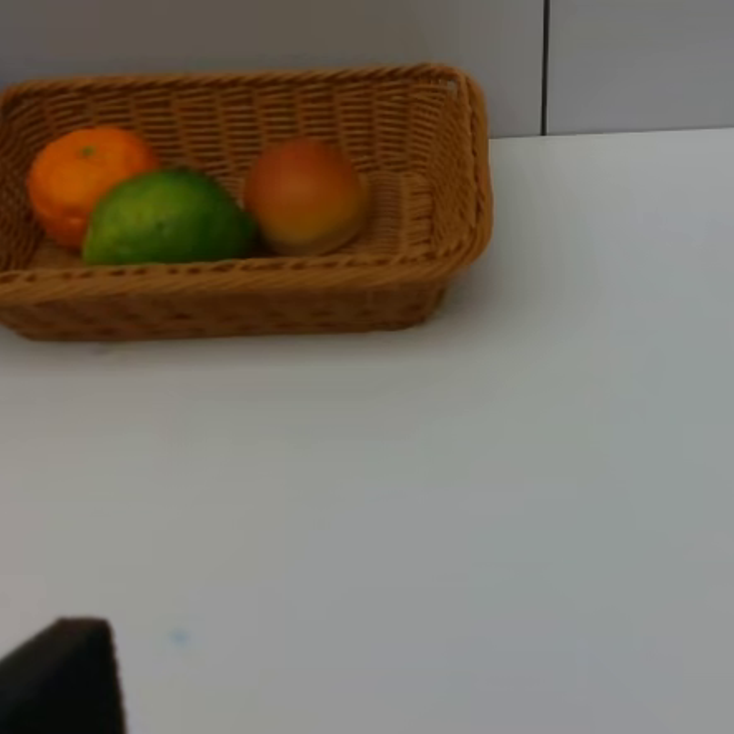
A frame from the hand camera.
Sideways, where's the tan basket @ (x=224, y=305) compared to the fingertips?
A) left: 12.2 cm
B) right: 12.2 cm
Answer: A
